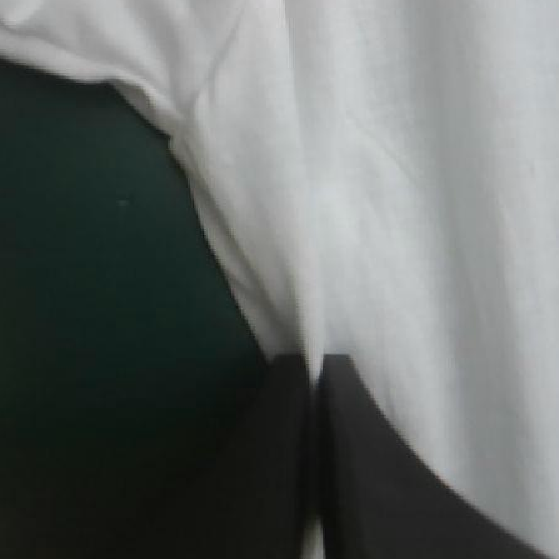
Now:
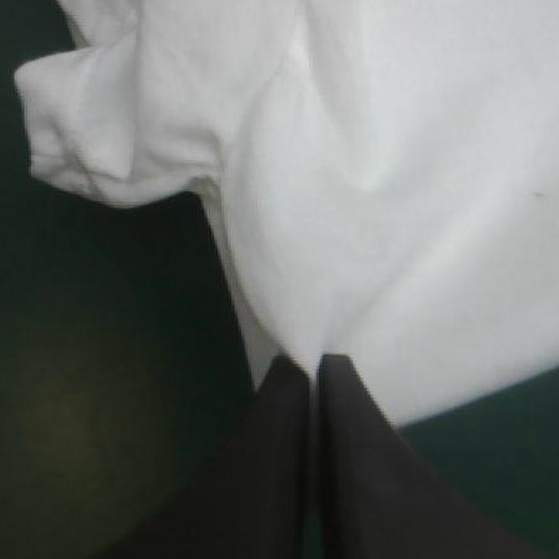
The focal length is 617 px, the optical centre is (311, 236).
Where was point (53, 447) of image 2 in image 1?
out of view
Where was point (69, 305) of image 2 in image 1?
out of view
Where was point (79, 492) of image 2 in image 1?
out of view
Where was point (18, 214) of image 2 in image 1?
out of view
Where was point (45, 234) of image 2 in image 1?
out of view
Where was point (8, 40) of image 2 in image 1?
out of view
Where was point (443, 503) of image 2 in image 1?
on the gripper
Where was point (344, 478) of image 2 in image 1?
on the gripper
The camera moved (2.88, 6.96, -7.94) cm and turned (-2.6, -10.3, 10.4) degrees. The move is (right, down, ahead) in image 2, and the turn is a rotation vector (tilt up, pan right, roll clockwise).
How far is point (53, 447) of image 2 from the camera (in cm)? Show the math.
In image 1: out of view, so can't triangulate
Depth by eye ≈ 20.1 cm
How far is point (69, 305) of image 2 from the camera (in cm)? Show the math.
In image 1: out of view, so can't triangulate
Depth by eye ≈ 20.0 cm
